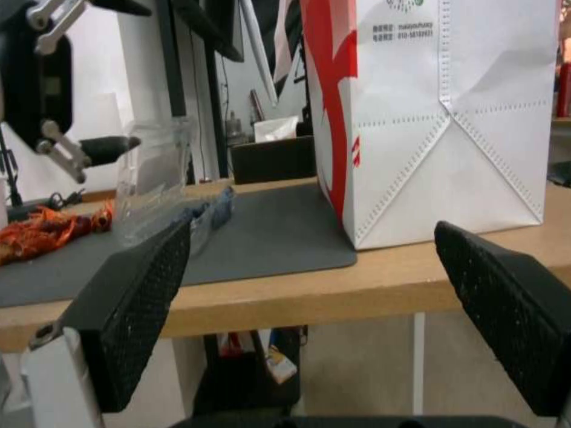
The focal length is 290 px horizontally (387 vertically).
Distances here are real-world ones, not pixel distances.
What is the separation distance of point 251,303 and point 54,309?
208 mm

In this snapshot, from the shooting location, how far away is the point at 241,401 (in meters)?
1.117

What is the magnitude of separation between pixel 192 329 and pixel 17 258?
1.199 feet

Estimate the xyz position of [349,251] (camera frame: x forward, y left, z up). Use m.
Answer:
(0.305, -0.067, -0.029)

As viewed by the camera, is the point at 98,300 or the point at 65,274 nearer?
the point at 98,300

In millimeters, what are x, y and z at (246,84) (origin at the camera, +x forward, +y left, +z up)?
(2709, 361, 895)

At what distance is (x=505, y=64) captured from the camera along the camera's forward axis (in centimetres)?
27.0

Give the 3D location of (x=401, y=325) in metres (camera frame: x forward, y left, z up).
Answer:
(1.483, -0.592, -0.429)

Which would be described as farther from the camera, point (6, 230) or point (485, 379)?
point (485, 379)

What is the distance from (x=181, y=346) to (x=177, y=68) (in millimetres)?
755

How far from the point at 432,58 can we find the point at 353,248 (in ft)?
0.514

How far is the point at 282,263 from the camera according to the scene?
0.305m

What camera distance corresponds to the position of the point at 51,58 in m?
0.226

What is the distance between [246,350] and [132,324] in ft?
4.457

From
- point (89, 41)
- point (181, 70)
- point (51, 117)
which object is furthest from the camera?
point (181, 70)

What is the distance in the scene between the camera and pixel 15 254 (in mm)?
429

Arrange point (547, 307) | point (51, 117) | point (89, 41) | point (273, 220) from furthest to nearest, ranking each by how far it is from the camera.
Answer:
1. point (89, 41)
2. point (273, 220)
3. point (51, 117)
4. point (547, 307)

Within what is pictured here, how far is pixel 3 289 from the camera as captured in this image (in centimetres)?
35.5

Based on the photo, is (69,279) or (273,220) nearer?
(69,279)

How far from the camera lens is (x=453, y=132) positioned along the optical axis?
28.1 centimetres

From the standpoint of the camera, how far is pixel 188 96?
1.157 m

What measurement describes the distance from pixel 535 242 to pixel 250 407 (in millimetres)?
1057

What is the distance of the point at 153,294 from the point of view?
87 mm
